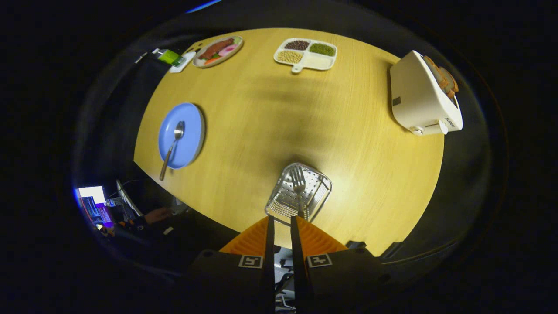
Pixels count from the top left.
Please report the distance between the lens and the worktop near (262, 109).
302 mm
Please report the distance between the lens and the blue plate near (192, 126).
329 mm
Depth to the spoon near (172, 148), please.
330 mm
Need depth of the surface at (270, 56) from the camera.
291 mm
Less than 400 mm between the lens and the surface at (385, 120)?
yes
